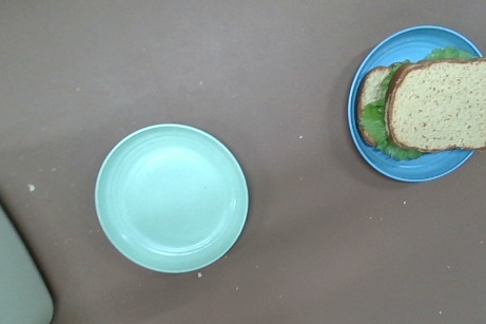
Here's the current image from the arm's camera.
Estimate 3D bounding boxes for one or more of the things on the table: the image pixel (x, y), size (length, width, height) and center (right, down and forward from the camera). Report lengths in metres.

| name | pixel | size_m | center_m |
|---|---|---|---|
| mint green plate | [171, 197] | [0.195, 0.194, 0.019] | [-0.093, 0.051, 0.551] |

